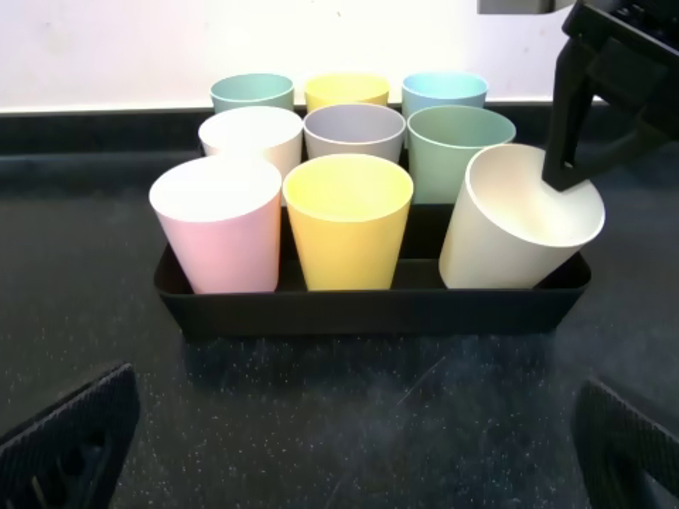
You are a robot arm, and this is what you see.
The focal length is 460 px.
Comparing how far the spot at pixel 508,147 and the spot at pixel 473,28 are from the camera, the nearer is the spot at pixel 508,147.
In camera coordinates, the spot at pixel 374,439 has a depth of 0.241 meters.
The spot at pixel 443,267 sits 0.319 meters from the camera.
